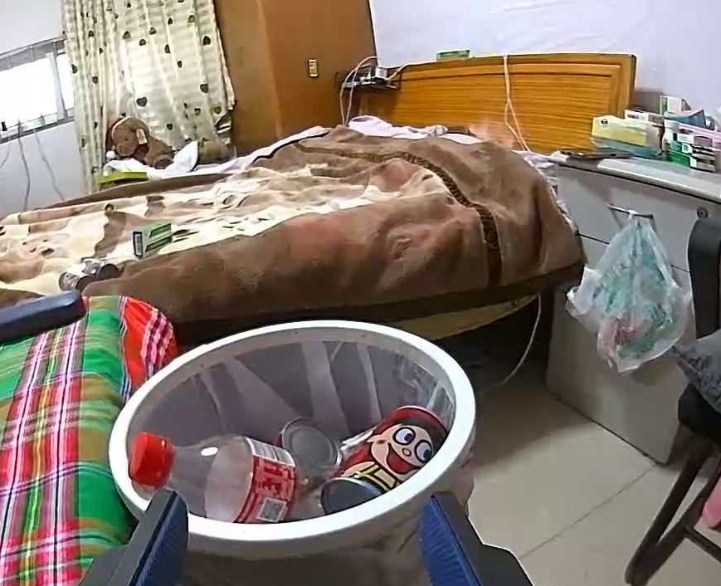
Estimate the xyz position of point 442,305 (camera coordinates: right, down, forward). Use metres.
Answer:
(0.153, 0.020, 0.949)

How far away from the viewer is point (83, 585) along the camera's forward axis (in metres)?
0.068

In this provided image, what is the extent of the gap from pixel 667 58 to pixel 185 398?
4.543 ft

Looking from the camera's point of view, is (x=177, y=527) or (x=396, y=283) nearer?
(x=177, y=527)

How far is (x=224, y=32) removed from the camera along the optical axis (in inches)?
98.71

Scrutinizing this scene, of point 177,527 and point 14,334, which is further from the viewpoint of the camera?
point 14,334

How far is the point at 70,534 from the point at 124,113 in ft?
9.202

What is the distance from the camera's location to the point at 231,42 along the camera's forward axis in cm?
244.0

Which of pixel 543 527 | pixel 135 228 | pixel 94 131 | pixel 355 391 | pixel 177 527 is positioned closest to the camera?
pixel 177 527

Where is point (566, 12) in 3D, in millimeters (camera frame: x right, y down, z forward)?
(646, -879, 1314)

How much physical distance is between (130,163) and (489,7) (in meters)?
1.929

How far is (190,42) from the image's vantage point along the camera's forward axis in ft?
8.322

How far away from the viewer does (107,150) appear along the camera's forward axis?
8.175 feet

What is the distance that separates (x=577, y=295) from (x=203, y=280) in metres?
0.703

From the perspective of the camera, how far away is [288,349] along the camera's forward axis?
0.425 meters

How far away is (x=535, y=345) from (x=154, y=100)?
2411 mm

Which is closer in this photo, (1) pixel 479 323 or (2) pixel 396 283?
(2) pixel 396 283

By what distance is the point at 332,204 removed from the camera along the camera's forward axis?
114.4 centimetres

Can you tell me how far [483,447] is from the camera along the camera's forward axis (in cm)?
100.7

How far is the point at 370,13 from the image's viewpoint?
2.247 meters

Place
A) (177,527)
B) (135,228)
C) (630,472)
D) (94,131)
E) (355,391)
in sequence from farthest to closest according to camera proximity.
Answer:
(94,131)
(135,228)
(630,472)
(355,391)
(177,527)

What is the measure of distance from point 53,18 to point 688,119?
292.9 cm

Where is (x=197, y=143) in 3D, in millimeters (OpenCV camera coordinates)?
(-840, -822, 2552)
